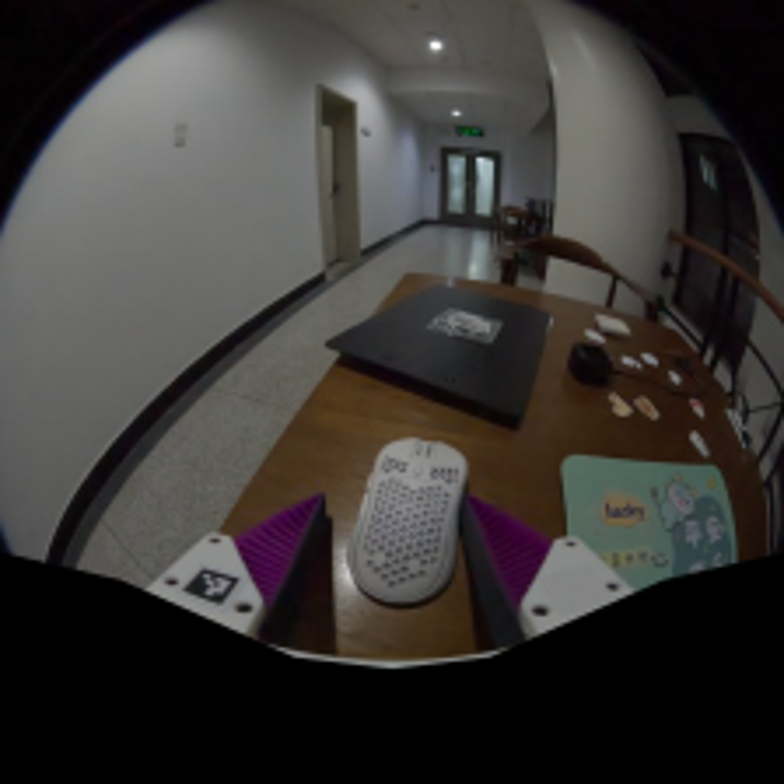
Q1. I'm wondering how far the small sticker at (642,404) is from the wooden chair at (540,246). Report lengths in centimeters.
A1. roughly 101.3 centimetres

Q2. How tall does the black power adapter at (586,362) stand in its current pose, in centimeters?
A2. roughly 3.0 centimetres

